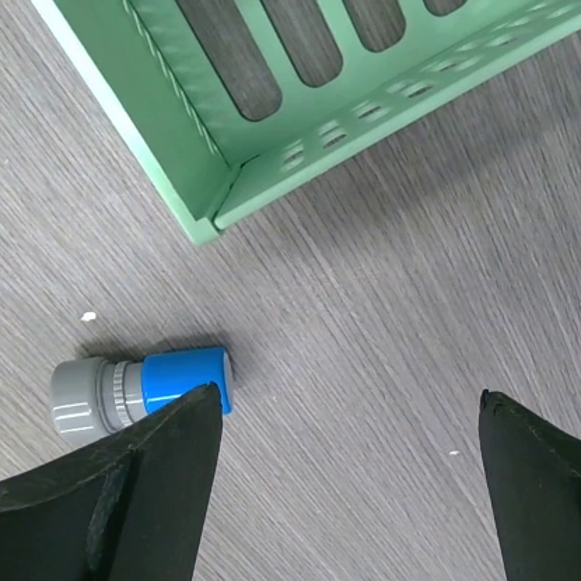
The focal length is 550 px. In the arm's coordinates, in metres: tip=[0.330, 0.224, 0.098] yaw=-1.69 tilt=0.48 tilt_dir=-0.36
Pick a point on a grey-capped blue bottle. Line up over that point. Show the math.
Grey-capped blue bottle: pixel (100, 398)
Where the gripper would land: (328, 299)
Error right in the image ≈ -0.085 m
Error up in the image ≈ -0.026 m
Image right, in the arm's axes = (cos(yaw), sin(yaw)) = (cos(-1.69), sin(-1.69)) = (-0.119, -0.993)
Image up, in the arm's axes = (-sin(yaw), cos(yaw)) = (0.993, -0.119)
Move = error right × image right + error up × image up = -0.085 × (-0.119, -0.993) + (-0.026) × (0.993, -0.119) = (-0.016, 0.087) m
Goal = tip + move = (0.330, 0.224) + (-0.016, 0.087) = (0.314, 0.311) m
Distance to move = √((-0.016)² + 0.087²) = 0.088 m
Lined up to begin with (within 0.02 m)? 0.088 ≥ 0.02, so no
